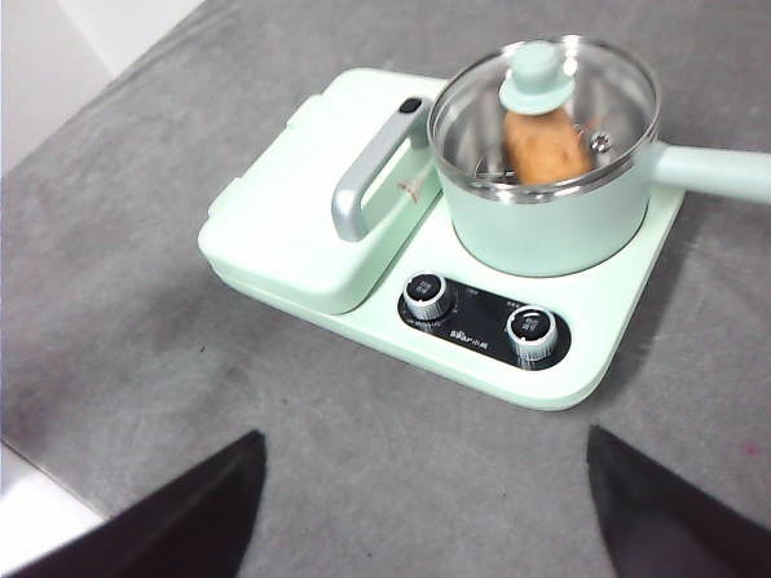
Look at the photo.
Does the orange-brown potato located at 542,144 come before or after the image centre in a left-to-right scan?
After
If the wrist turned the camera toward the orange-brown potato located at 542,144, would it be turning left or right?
Right
